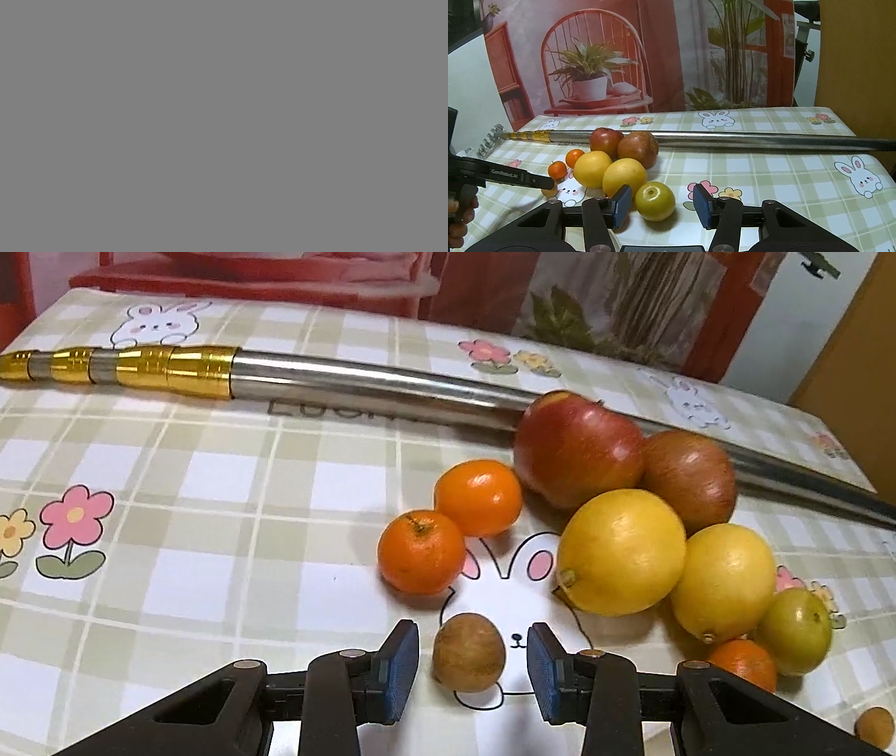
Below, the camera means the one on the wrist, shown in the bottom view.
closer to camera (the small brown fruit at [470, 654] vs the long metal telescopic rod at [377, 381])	the small brown fruit
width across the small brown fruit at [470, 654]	26 mm
